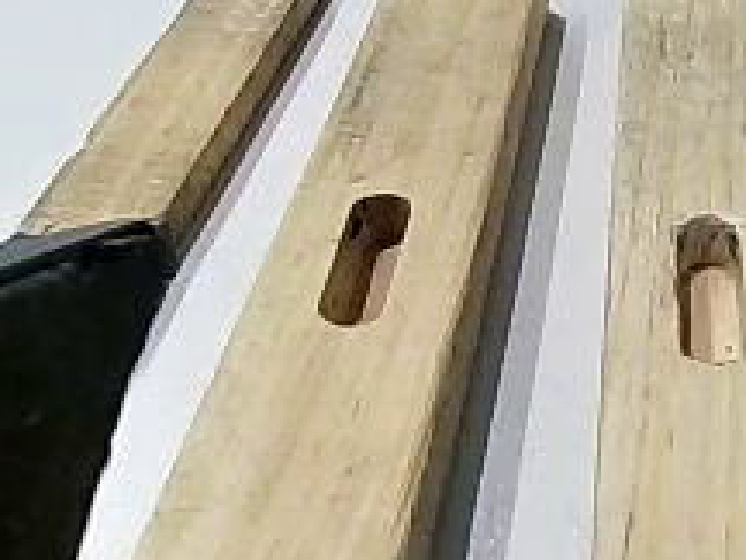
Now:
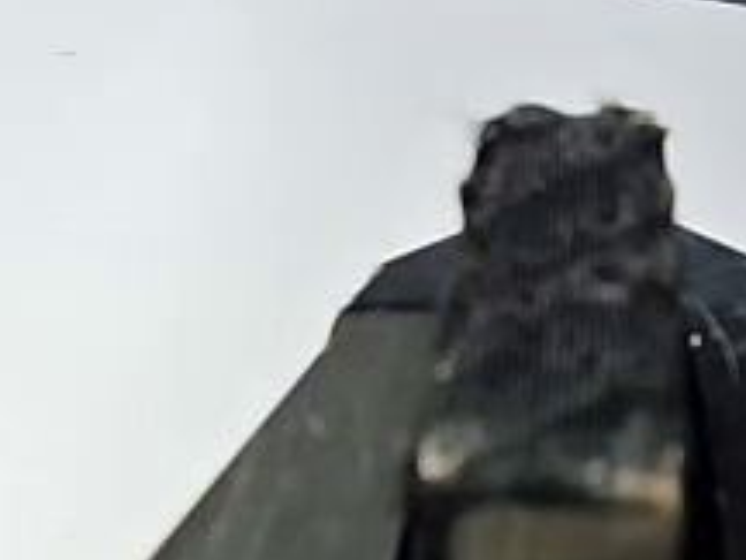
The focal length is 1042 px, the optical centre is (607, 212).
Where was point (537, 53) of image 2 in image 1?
out of view
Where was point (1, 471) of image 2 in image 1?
out of view
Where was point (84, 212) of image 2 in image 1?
out of view
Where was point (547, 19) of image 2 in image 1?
out of view
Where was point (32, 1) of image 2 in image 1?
out of view
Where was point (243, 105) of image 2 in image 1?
out of view
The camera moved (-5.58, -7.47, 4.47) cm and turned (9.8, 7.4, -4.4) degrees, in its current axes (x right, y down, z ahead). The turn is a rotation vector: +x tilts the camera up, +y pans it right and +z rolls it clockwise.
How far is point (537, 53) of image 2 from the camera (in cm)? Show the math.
Match in image 1: out of view, so can't triangulate
Depth by eye ≈ 39.1 cm
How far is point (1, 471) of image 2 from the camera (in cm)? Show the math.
Match in image 1: out of view, so can't triangulate
Depth by eye ≈ 20.5 cm
